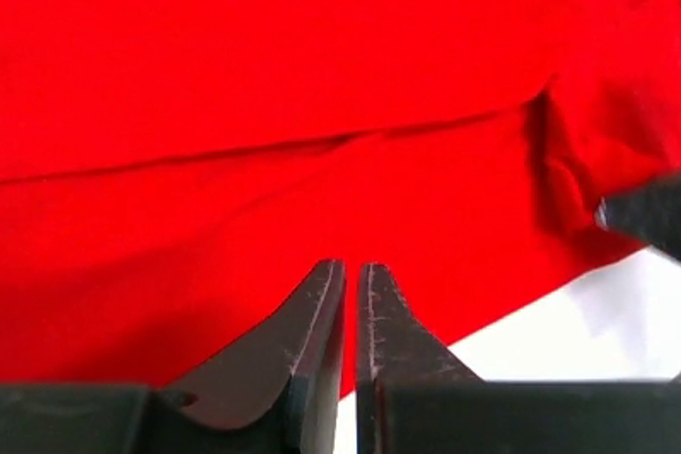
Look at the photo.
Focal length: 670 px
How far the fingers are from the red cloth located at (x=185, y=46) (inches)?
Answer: Distance is 3.2 inches.
